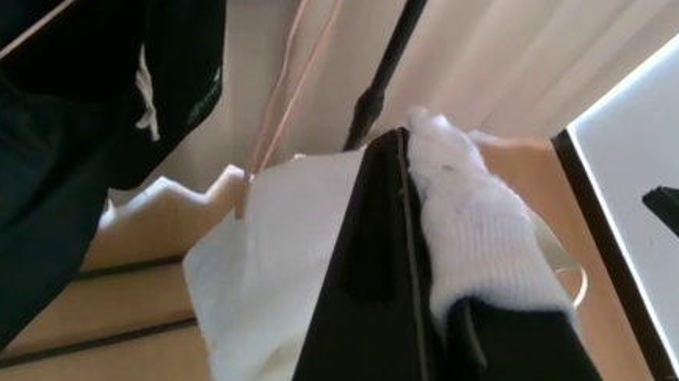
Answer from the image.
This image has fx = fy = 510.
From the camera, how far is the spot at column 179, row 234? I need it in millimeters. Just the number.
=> 1409
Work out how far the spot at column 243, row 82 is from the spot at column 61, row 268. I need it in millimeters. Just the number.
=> 514
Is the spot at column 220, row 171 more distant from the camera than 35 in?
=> Yes
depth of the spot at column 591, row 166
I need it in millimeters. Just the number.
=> 1623
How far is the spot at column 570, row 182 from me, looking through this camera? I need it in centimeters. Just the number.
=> 172.7
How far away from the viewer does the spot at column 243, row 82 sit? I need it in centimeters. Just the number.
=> 105.1
